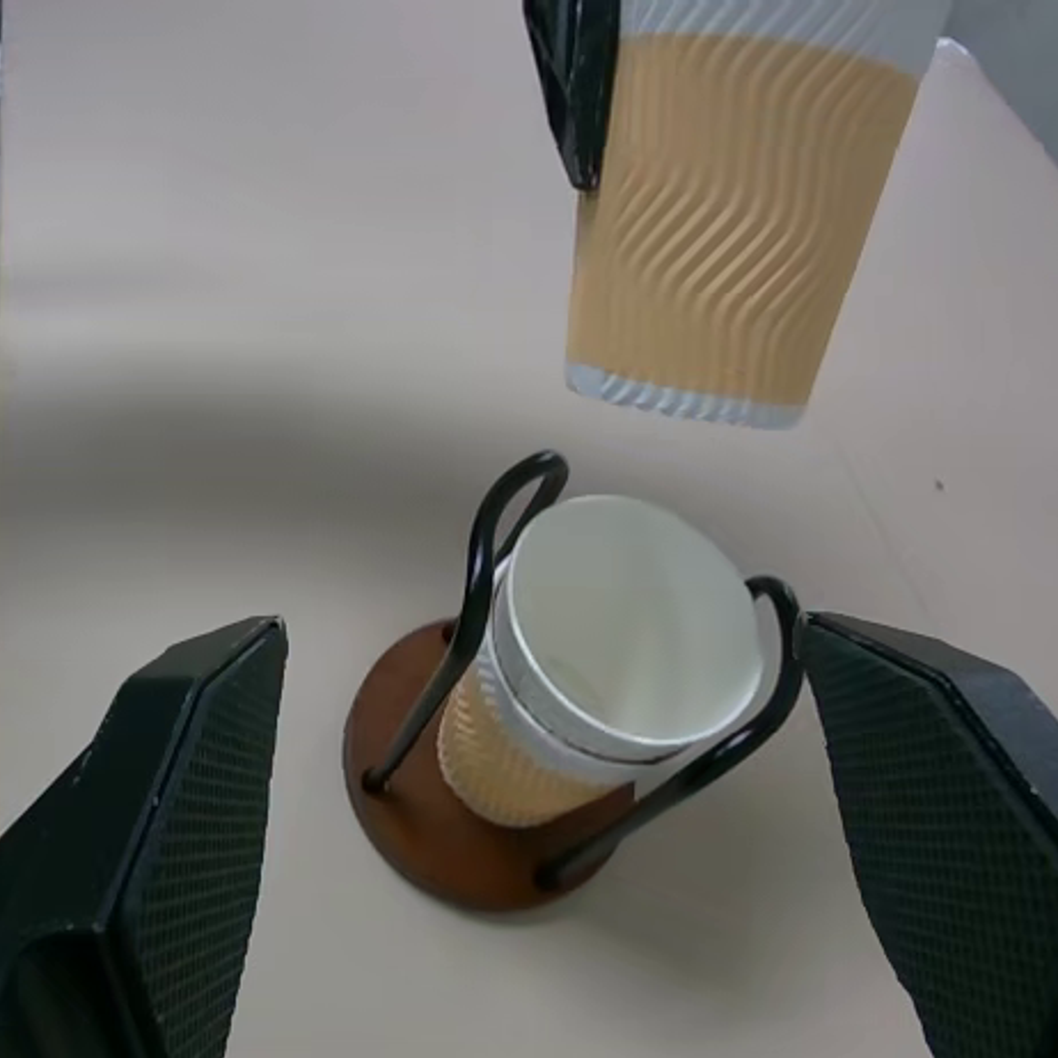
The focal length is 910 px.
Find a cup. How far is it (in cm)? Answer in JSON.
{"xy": [761, 113], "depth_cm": 15.6}
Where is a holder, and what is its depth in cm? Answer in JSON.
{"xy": [466, 859], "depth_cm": 28.4}
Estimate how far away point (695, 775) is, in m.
0.22
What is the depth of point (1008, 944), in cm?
6.6
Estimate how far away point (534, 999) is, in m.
0.28
